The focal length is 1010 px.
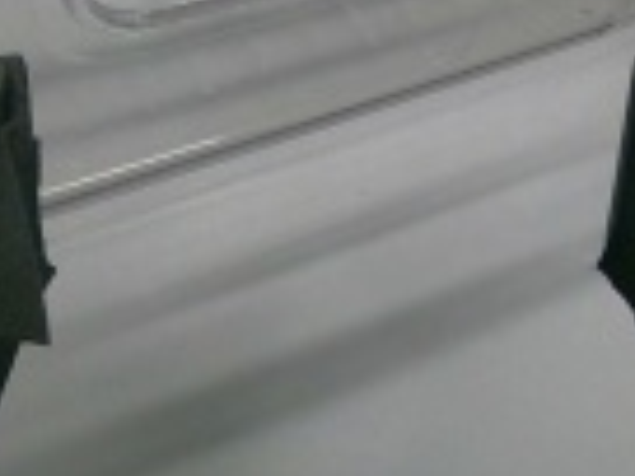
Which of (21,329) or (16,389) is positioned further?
(16,389)

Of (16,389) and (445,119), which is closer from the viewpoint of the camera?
(16,389)

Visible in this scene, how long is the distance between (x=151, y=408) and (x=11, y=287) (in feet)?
0.162

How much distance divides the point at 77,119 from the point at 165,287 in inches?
1.22

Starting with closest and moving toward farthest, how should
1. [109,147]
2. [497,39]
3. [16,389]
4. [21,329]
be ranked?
[21,329]
[16,389]
[109,147]
[497,39]

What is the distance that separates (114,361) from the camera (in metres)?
0.136

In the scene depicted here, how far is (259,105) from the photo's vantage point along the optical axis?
16.2 cm

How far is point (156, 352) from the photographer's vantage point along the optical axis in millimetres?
138

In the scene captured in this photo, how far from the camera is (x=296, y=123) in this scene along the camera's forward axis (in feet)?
0.532

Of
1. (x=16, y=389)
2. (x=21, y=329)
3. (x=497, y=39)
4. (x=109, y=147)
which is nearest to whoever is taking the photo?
(x=21, y=329)

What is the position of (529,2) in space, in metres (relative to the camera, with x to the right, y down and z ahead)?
(0.039, -0.044, 0.188)

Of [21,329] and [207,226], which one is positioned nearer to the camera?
[21,329]

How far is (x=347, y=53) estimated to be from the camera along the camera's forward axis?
172 mm

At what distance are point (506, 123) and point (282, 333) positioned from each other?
5.7 cm

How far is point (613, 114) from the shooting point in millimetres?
180

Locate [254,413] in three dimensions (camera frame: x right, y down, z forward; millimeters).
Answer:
(-9, 23, 137)

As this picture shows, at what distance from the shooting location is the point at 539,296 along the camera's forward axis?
0.156 m

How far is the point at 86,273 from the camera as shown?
142 mm

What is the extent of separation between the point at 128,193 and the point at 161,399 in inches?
1.27

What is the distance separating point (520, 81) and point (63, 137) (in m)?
0.080

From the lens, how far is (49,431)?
0.425 ft

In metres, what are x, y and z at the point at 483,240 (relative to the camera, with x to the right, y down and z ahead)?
(0.026, 0.000, 0.159)

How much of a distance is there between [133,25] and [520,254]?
7.3cm
